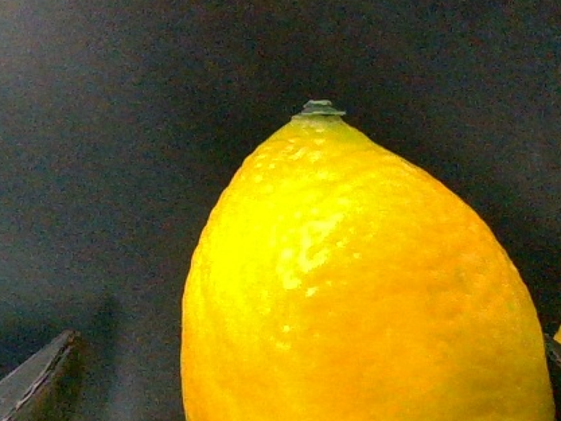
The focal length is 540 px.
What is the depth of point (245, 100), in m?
0.13
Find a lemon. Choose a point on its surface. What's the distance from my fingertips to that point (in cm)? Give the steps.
Where the fingertips would meet: at (296, 352), depth: about 10.0 cm
Lemon: at (369, 400), depth: about 6.9 cm
Ahead = object depth - fingertip depth = 6.9 - 10.0 = -3.1 cm
Right of the fingertips: about 0.7 cm
Down from the fingertips: about -0.1 cm
Distance = sqrt(ahead^2 + right^2 + down^2) = sqrt((-3.1)^2 + 0.7^2 + (-0.1)^2) = 3.2 cm
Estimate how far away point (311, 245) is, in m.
0.07
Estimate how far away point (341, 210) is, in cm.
7.4
